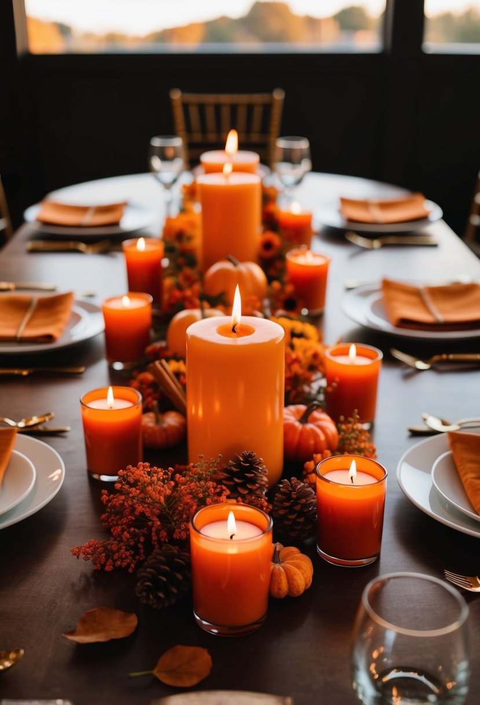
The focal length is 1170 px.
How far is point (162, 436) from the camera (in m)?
1.484
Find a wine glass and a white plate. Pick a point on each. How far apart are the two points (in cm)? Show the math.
Wine glass: pixel (167, 162), depth: about 234.8 cm
White plate: pixel (119, 230), depth: about 226.2 cm
Offset in the image plane: about 16.9 cm
Depth offset = 234.8 - 226.2 = 8.6 cm
Total distance = sqrt(offset in the image plane^2 + depth offset^2) = sqrt(16.9^2 + 8.6^2) = 19.0 cm
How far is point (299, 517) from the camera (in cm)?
132.8
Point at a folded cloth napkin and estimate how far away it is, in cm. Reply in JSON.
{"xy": [384, 209], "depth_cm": 238.4}
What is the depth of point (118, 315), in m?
1.669
